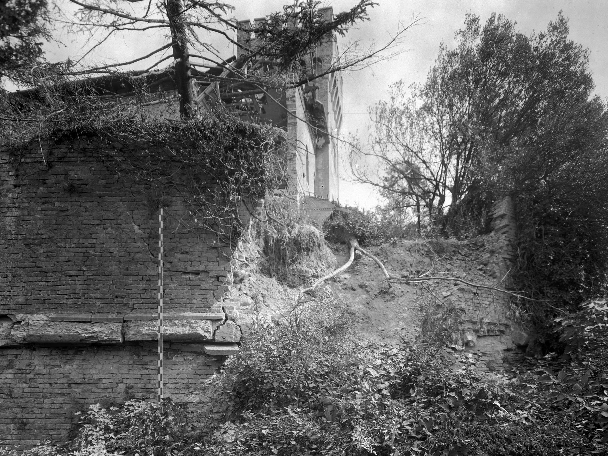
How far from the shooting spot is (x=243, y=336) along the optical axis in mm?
6440

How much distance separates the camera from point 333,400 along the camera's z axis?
5.19 metres

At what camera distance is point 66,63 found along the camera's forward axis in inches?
272

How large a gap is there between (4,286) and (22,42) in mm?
3424

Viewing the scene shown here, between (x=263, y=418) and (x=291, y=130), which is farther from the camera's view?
(x=291, y=130)

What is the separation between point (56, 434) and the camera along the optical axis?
615cm

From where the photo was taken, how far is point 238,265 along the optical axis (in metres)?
6.93

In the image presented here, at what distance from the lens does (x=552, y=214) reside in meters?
9.61

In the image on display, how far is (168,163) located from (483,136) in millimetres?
8600

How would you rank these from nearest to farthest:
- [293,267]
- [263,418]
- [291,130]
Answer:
[263,418] → [293,267] → [291,130]

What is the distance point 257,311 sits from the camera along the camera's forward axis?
6.72 meters

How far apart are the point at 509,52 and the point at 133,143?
32.3ft

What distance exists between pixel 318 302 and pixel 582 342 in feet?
13.3

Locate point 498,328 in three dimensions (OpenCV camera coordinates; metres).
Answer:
(3.85, 1.99, 8.87)

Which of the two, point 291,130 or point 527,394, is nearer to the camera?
point 527,394

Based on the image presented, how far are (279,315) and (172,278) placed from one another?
5.72 ft

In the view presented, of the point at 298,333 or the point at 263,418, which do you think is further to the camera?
the point at 298,333

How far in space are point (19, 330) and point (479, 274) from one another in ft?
28.0

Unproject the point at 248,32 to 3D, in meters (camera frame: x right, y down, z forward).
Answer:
(-0.96, -3.37, 7.74)

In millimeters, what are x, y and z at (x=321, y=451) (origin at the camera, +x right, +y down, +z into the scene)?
(182, 2274, 4567)

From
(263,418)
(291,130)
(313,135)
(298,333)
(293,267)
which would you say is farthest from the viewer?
(313,135)

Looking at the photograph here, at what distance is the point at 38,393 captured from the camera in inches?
247

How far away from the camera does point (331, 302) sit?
26.5 feet
